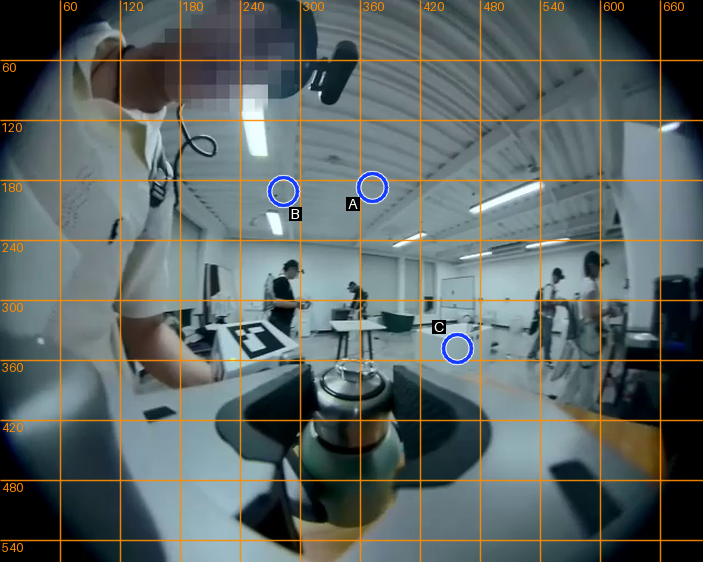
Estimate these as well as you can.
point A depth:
2.42 m
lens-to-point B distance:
2.49 m
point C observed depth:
2.31 m
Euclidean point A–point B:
1.48 m
